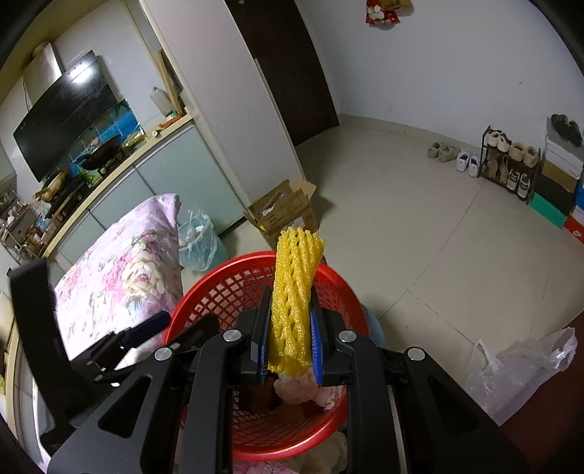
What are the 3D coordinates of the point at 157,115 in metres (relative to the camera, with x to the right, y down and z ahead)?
(-0.936, -0.882, 1.210)

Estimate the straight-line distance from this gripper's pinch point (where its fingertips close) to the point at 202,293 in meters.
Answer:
0.147

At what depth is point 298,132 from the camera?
1.947 meters

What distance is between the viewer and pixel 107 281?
0.288 metres

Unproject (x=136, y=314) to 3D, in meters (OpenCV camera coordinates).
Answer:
(-0.189, 0.092, 0.218)

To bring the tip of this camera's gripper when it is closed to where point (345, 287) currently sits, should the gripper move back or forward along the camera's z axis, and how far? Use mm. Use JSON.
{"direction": "forward", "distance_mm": 48}

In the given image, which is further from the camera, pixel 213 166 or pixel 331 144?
pixel 331 144

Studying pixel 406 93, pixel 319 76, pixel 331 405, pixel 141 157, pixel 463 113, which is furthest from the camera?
pixel 319 76

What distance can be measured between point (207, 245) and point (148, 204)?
621 mm

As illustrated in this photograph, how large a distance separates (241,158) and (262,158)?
0.327 feet

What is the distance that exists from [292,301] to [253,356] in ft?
0.116

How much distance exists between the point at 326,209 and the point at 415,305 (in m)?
0.719

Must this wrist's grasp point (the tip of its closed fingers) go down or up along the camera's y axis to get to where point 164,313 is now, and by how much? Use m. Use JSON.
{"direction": "down", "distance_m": 0.036}

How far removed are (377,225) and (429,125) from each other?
1.043 metres

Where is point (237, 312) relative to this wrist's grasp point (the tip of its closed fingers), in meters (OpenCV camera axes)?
(-0.068, 0.056, 0.140)

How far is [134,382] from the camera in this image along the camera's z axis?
0.048m

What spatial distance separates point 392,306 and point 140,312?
806 millimetres

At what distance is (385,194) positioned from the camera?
1.170 metres

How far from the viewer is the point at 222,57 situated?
641 millimetres

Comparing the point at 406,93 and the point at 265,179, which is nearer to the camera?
the point at 265,179

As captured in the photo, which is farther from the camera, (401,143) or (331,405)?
(401,143)

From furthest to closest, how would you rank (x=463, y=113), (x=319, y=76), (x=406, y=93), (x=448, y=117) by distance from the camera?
1. (x=319, y=76)
2. (x=406, y=93)
3. (x=448, y=117)
4. (x=463, y=113)

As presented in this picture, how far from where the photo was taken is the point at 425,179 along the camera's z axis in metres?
1.135

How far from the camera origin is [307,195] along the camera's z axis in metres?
1.042

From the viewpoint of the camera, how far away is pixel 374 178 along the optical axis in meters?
1.299

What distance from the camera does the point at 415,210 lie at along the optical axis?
101.8 centimetres

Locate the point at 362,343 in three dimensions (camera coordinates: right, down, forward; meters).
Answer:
(0.026, 0.037, 0.072)
